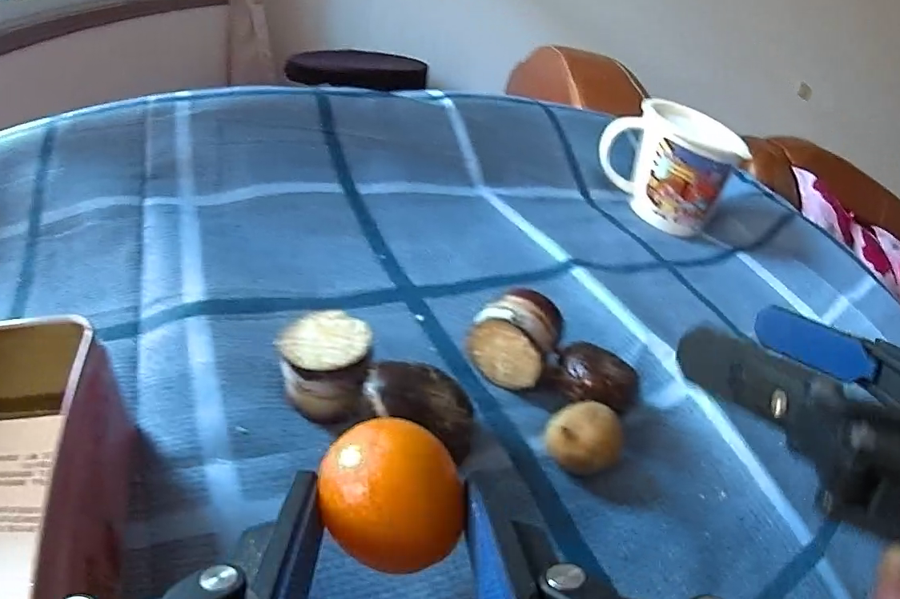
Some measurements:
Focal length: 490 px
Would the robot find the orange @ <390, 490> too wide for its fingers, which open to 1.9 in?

No.

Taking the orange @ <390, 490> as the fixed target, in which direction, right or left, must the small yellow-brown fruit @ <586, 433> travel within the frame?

Left.

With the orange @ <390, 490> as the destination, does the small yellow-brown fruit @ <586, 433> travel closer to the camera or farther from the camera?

Closer.

